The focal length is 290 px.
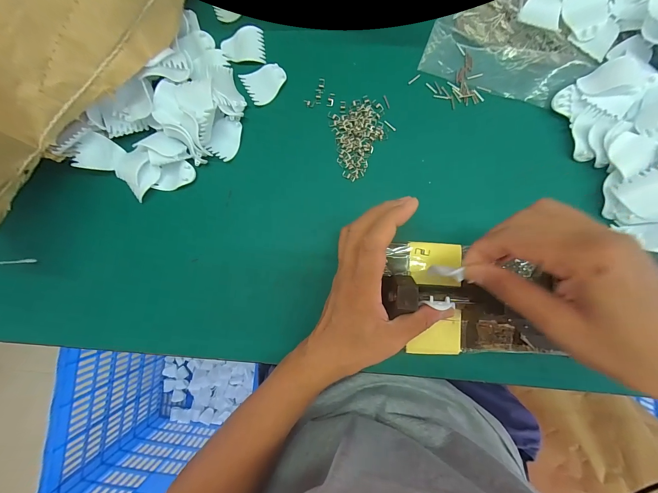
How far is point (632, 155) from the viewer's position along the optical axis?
27.0 cm

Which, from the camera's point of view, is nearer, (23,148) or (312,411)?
(23,148)

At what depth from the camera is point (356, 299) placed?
229 mm

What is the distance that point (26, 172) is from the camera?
280 millimetres

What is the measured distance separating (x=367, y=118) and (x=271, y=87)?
0.11 metres

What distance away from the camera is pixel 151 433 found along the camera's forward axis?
93.8 centimetres

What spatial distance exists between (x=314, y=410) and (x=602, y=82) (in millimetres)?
460

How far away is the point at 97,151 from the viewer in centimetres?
30.8

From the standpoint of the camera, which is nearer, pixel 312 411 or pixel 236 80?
pixel 236 80

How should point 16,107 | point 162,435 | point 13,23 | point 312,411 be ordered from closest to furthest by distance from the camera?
point 13,23 < point 16,107 < point 312,411 < point 162,435

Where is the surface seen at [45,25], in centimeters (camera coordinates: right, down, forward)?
(-22.6, -17.7, 23.2)

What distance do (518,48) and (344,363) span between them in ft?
1.17

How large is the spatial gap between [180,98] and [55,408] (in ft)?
2.46

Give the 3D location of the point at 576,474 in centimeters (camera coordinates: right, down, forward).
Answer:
(42.1, 38.8, 49.5)

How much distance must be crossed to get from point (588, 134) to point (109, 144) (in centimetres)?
48.7

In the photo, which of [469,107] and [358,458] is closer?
[358,458]

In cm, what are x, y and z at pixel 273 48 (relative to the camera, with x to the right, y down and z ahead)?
(-6.2, -22.1, 32.5)

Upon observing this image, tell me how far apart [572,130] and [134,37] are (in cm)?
42.3

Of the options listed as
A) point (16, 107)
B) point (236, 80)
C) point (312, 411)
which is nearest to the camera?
point (16, 107)

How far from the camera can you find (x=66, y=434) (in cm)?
66.0

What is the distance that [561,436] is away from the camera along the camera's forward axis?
1.771 ft

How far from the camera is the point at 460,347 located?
28.2 cm

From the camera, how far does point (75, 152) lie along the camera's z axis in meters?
0.30
